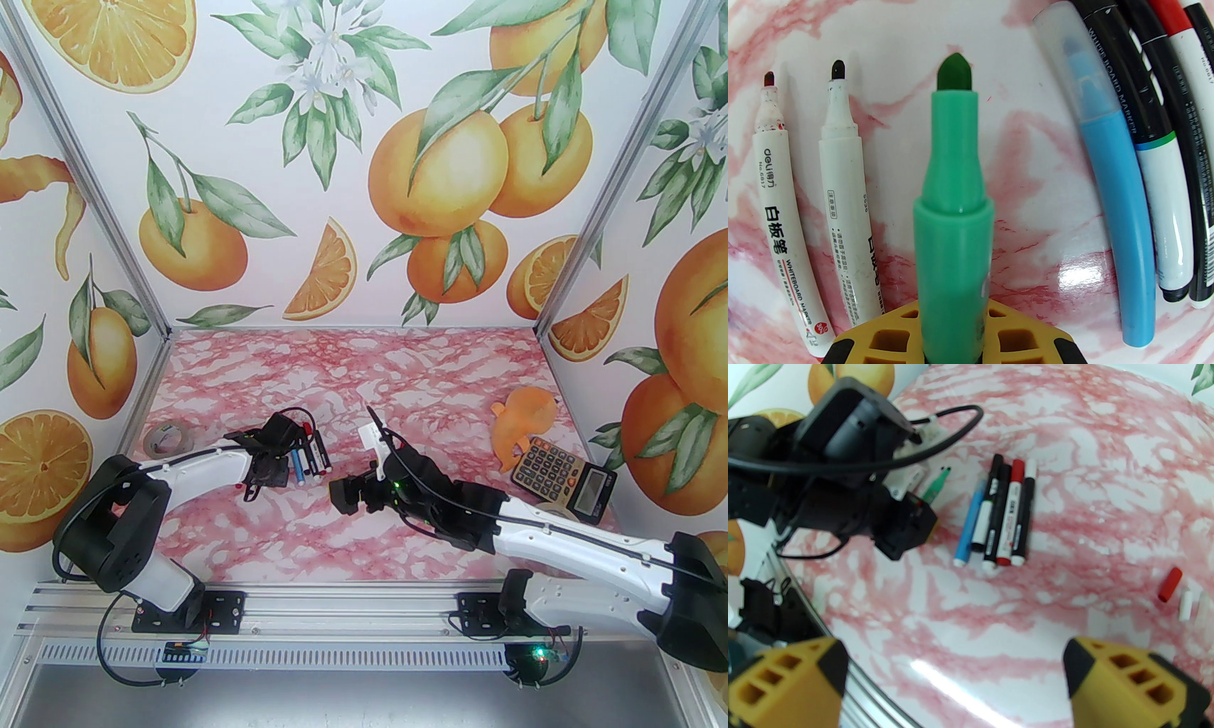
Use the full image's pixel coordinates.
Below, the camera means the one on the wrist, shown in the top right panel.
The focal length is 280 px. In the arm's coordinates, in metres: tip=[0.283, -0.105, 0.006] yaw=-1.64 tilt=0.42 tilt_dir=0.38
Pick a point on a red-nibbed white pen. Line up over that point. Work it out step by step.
Red-nibbed white pen: pixel (779, 207)
Where the gripper would land: (938, 295)
Gap right in the picture ≈ -0.056 m
Gap up in the picture ≈ 0.033 m
Picture right, in the arm's axes = (cos(yaw), sin(yaw)) = (cos(-1.64), sin(-1.64)) = (-0.069, -0.998)
Picture up, in the arm's axes = (-sin(yaw), cos(yaw)) = (0.998, -0.069)
Move = gap right × picture right + gap up × picture up = -0.056 × (-0.069, -0.998) + 0.033 × (0.998, -0.069) = (0.037, 0.054) m
Target = tip + move = (0.283, -0.105) + (0.037, 0.054) = (0.320, -0.051) m
Distance to move = √(0.037² + 0.054²) = 0.065 m
Lined up to begin with (within 0.02 m)? 0.065 ≥ 0.02, so no
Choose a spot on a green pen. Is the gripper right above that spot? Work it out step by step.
Green pen: pixel (951, 207)
Where the gripper would land: (938, 295)
Gap right in the picture ≈ 0.012 m
Gap up in the picture ≈ 0.045 m
Picture right, in the arm's axes = (cos(yaw), sin(yaw)) = (cos(-1.64), sin(-1.64)) = (-0.069, -0.998)
Picture up, in the arm's axes = (-sin(yaw), cos(yaw)) = (0.998, -0.069)
Move = gap right × picture right + gap up × picture up = 0.012 × (-0.069, -0.998) + 0.045 × (0.998, -0.069) = (0.044, -0.015) m
Target = tip + move = (0.283, -0.105) + (0.044, -0.015) = (0.327, -0.120) m
Distance to move = √(0.044² + (-0.015)²) = 0.046 m
Lined up (within 0.02 m)? 0.046 ≥ 0.02, so no
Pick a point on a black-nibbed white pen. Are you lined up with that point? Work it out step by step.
Black-nibbed white pen: pixel (844, 191)
Where the gripper would land: (938, 295)
Gap right in the picture ≈ -0.026 m
Gap up in the picture ≈ 0.041 m
Picture right, in the arm's axes = (cos(yaw), sin(yaw)) = (cos(-1.64), sin(-1.64)) = (-0.069, -0.998)
Picture up, in the arm's axes = (-sin(yaw), cos(yaw)) = (0.998, -0.069)
Move = gap right × picture right + gap up × picture up = -0.026 × (-0.069, -0.998) + 0.041 × (0.998, -0.069) = (0.043, 0.023) m
Target = tip + move = (0.283, -0.105) + (0.043, 0.023) = (0.326, -0.082) m
Distance to move = √(0.043² + 0.023²) = 0.049 m
Lined up (within 0.02 m)? 0.049 ≥ 0.02, so no
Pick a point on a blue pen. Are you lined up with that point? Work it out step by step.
Blue pen: pixel (1111, 191)
Where the gripper would land: (938, 295)
Gap right in the picture ≈ 0.054 m
Gap up in the picture ≈ 0.043 m
Picture right, in the arm's axes = (cos(yaw), sin(yaw)) = (cos(-1.64), sin(-1.64)) = (-0.069, -0.998)
Picture up, in the arm's axes = (-sin(yaw), cos(yaw)) = (0.998, -0.069)
Move = gap right × picture right + gap up × picture up = 0.054 × (-0.069, -0.998) + 0.043 × (0.998, -0.069) = (0.039, -0.057) m
Target = tip + move = (0.283, -0.105) + (0.039, -0.057) = (0.322, -0.162) m
Distance to move = √(0.039² + (-0.057)²) = 0.069 m
Lined up (within 0.02 m)? 0.069 ≥ 0.02, so no
